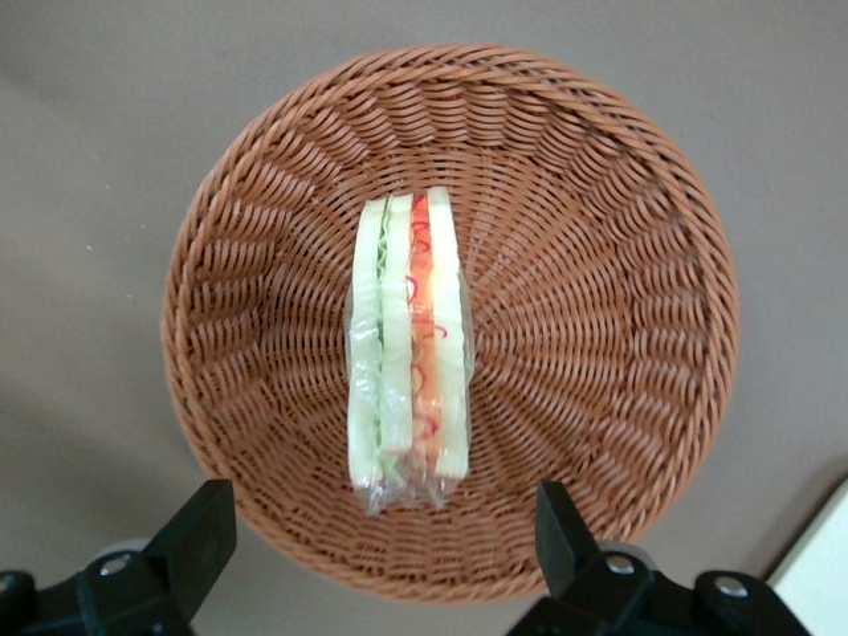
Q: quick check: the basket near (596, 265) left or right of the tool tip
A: right
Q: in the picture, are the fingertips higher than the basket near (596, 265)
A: no
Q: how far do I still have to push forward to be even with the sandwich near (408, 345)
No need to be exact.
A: 0.06 meters
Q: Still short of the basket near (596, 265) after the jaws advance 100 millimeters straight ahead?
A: yes
